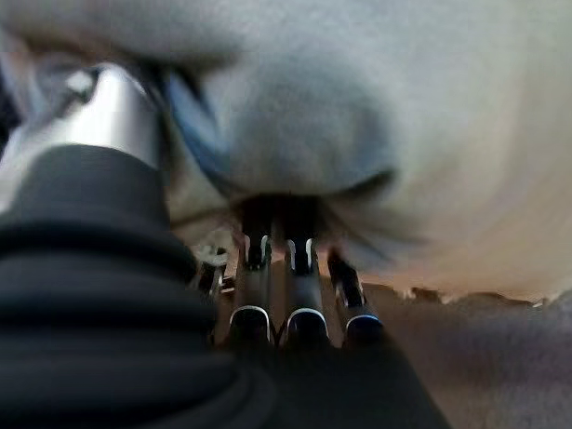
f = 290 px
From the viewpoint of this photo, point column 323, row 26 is 6 cm away.
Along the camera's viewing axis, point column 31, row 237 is 5 cm out.
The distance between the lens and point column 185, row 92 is 8 cm.
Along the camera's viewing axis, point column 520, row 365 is 28 cm out.
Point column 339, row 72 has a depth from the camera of 7 cm.
